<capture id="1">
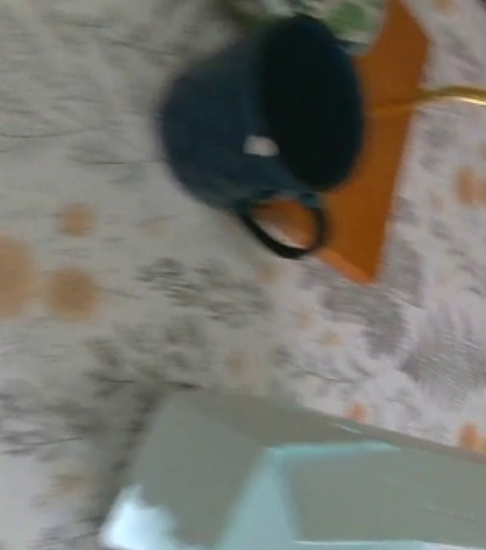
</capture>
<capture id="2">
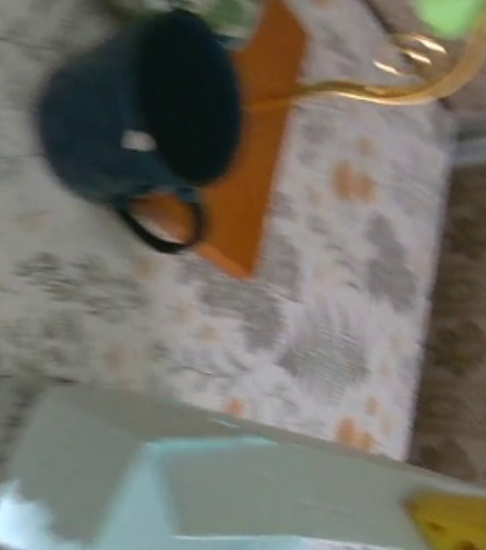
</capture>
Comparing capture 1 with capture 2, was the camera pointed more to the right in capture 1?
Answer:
no
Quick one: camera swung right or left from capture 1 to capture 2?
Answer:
right
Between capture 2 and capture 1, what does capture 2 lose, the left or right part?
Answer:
left
